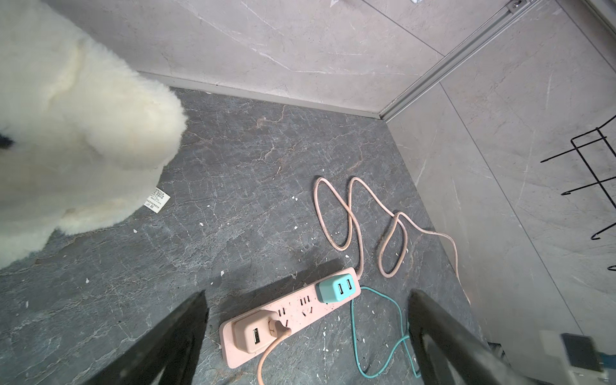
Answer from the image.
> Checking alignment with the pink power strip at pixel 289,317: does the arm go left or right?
left
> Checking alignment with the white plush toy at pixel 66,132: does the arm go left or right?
left
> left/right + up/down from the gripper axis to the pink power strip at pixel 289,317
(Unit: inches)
0.9 left, 7.5 down
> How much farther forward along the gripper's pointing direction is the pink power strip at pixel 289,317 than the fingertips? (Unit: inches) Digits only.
4.7
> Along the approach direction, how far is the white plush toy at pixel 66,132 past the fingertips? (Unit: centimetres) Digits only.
5.3
